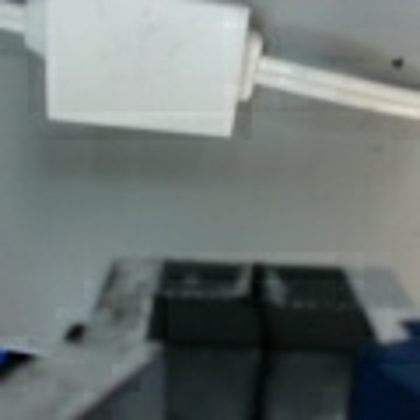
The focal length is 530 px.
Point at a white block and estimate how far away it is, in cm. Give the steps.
Position in the image: (169, 64)
Edge pixels: (47, 53), (239, 71)
Size in the image = sqrt((239 - 47)^2 + (71 - 53)^2) = 193 px
Actual size ≈ 4.3 cm
Distance from the camera = focal length * actual size / size in the image = 530 * 4.3 / 193 = 11.8 cm
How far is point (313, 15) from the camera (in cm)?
13.7
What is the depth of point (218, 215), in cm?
16.9
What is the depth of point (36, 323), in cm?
19.8
